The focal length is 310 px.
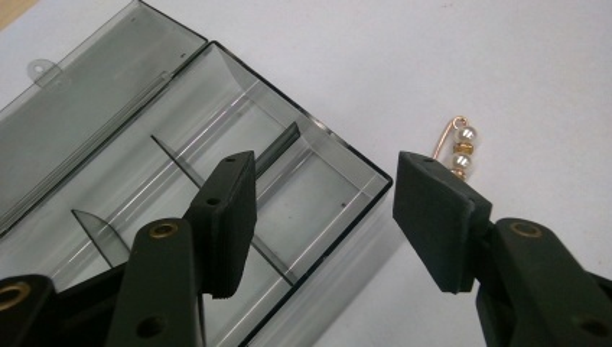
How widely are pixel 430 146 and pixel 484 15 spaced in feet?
0.335

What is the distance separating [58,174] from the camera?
6.30 inches

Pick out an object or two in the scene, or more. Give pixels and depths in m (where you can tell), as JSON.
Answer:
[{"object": "small pearl bracelet", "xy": [461, 149]}, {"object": "clear smoky plastic box", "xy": [212, 123]}, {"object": "bare table", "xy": [521, 65], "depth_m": 0.189}]

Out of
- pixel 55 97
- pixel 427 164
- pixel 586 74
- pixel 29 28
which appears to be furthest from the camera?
pixel 29 28

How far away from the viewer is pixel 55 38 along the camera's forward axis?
255 mm

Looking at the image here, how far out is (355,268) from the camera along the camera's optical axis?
166 millimetres

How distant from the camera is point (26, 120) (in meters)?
0.227

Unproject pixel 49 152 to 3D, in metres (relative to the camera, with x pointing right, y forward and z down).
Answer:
(-0.175, 0.212, -0.015)

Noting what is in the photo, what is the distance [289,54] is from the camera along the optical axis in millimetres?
215

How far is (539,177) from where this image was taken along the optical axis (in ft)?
0.547

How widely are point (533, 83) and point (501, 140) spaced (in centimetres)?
4.3

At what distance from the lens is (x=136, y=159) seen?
201 millimetres

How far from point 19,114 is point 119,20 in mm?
102

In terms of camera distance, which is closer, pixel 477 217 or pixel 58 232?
pixel 477 217

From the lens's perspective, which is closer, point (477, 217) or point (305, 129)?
point (477, 217)

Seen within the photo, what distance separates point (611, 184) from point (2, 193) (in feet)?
1.190

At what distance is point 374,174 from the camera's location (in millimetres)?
137

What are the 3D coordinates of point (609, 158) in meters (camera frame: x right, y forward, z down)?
(0.160, 0.165, -0.008)
